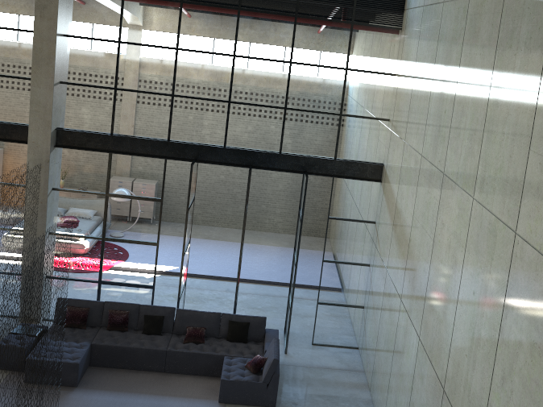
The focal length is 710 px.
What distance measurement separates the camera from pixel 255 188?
22.0 m

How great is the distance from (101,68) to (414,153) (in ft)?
20.3

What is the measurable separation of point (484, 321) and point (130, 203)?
8.52 meters

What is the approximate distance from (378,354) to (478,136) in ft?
19.1

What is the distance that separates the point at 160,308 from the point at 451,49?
7.32 meters

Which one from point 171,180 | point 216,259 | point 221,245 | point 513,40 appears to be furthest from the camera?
point 171,180

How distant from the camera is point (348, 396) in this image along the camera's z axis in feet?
41.8

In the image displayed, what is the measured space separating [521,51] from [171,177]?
53.3ft

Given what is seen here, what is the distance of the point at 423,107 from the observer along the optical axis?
1069 cm

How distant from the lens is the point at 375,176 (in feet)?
45.3

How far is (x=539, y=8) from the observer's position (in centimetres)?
624

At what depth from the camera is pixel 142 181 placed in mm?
13873

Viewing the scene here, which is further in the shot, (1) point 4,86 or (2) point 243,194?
(2) point 243,194

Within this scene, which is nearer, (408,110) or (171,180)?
(408,110)

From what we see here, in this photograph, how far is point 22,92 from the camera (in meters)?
13.5

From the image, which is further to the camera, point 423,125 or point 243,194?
point 243,194

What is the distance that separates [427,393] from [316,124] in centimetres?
610

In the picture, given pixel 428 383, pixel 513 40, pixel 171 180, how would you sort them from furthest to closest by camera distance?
pixel 171 180
pixel 428 383
pixel 513 40

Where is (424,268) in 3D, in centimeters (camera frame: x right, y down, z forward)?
(210, 89, 974)

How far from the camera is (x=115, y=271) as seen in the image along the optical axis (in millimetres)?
14300

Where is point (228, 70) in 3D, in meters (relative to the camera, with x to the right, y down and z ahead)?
(-0.82, -2.53, 13.35)

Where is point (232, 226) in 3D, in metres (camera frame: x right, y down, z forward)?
(-1.20, 0.68, 22.25)

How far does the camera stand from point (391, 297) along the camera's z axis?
11.8 m
